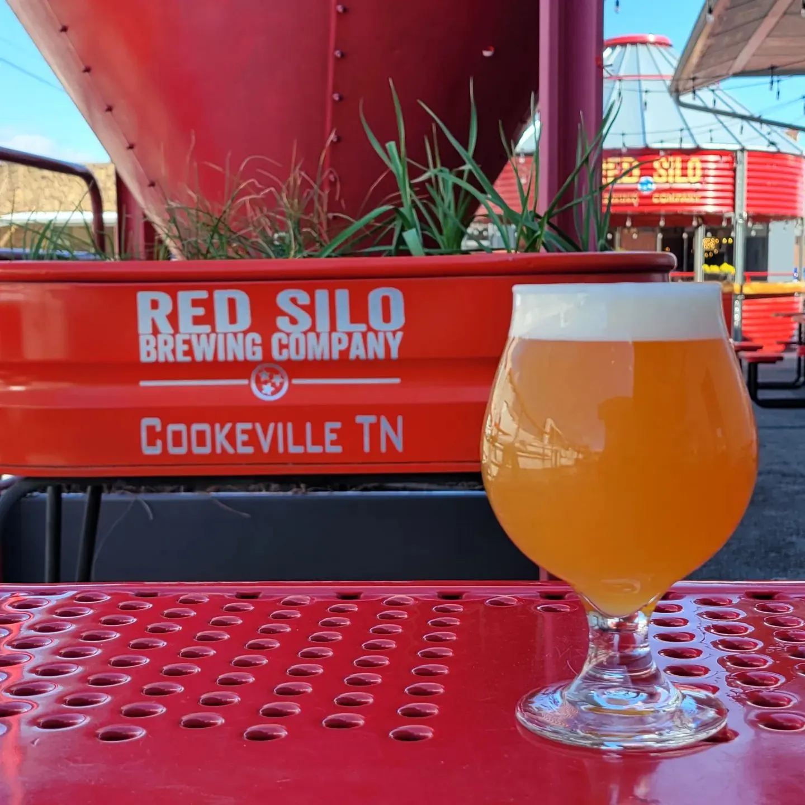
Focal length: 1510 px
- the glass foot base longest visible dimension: 6.8 cm.
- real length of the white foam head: 7.1 cm.
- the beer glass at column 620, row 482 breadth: 9.0 cm.
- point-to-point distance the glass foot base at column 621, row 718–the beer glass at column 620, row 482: 7.7 cm.
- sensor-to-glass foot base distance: 49.0 cm.
